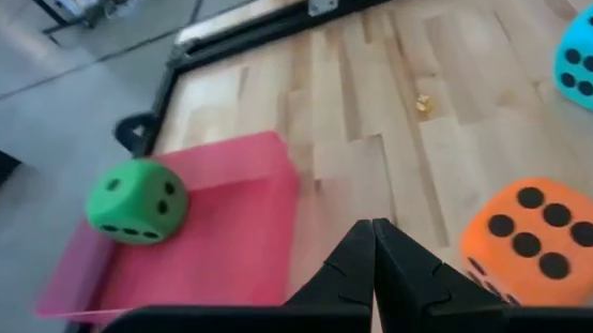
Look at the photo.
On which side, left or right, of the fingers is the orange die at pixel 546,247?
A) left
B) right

B

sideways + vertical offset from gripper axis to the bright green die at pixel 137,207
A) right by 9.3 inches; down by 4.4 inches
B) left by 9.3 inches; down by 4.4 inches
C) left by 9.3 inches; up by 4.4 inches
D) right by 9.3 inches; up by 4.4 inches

B

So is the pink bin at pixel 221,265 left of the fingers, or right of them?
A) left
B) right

A

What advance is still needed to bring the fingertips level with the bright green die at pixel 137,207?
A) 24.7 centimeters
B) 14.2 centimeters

A

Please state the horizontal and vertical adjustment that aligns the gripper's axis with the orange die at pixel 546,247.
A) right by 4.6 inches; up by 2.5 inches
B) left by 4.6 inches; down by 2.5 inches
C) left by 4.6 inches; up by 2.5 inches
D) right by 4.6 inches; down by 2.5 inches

D

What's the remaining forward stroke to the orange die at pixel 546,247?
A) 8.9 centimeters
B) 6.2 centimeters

A

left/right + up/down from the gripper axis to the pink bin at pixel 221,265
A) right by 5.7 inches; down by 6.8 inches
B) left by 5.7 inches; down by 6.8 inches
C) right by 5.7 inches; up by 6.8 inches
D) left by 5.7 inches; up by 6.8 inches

B

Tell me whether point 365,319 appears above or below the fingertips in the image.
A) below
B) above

A

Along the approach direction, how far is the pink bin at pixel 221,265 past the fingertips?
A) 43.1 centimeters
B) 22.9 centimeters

B

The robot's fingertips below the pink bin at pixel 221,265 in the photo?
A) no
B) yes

A

